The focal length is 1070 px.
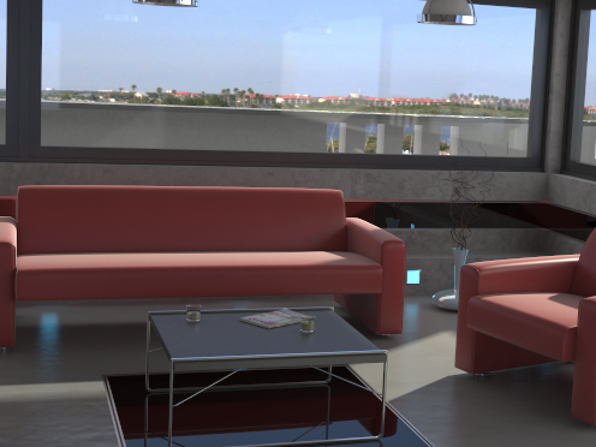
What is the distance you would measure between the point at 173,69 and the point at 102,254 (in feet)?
6.06

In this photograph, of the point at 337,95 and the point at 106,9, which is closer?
the point at 106,9

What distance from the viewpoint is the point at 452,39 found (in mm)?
8660

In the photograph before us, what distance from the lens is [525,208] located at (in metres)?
8.89

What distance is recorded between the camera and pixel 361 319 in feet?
24.0

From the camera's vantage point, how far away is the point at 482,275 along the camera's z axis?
19.8 ft

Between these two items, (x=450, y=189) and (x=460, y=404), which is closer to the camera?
(x=460, y=404)

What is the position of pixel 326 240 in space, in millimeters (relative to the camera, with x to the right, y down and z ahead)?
(202, 122, 7558)

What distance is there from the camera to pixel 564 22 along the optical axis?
8.72 meters

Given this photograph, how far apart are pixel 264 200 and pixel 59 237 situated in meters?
1.40

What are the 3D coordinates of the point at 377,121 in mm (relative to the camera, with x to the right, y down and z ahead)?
(649, -825, 8608)

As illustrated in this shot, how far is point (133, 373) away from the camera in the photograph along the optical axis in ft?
20.0

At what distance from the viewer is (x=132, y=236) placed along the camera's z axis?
7.23m

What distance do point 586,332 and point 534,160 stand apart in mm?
3874

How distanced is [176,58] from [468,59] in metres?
2.40

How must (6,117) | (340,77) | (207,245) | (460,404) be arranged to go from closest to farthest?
(460,404)
(207,245)
(6,117)
(340,77)

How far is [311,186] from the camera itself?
840 cm

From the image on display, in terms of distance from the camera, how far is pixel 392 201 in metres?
8.59

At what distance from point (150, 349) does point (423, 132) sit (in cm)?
323

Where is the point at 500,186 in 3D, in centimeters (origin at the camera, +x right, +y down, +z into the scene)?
(169, -31, 880)

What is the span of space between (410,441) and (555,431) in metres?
0.77

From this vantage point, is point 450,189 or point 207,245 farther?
point 450,189

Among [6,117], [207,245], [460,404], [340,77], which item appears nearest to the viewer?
[460,404]
